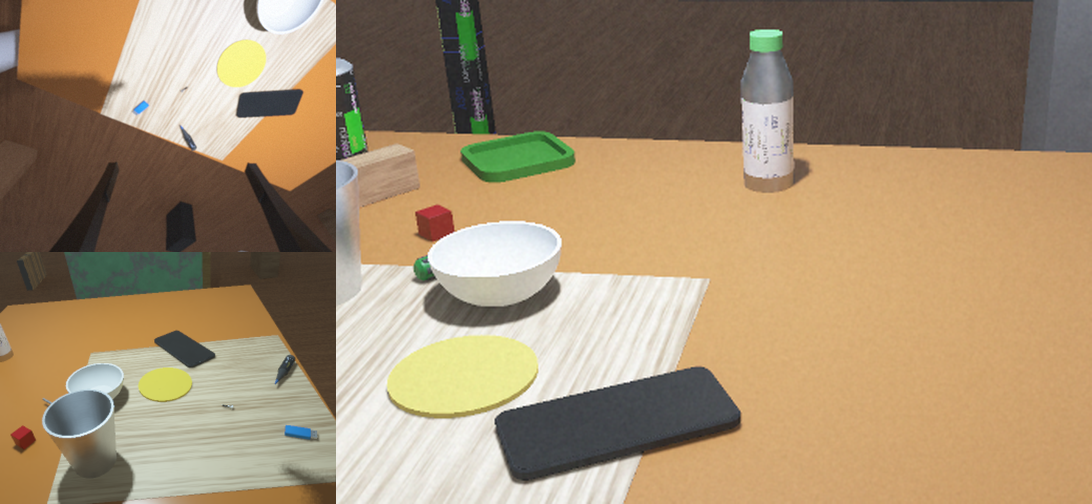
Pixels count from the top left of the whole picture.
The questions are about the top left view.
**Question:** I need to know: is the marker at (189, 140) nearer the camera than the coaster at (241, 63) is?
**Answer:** no

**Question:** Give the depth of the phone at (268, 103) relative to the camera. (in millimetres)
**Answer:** 400 mm, roughly.

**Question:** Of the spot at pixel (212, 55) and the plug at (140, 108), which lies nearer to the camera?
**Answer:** The spot at pixel (212, 55).

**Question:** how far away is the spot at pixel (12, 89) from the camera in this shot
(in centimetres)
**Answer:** Close to 117.0 cm.

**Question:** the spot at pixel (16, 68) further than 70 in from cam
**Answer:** no

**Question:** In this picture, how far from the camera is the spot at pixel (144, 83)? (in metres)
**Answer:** Maybe 0.380 m.

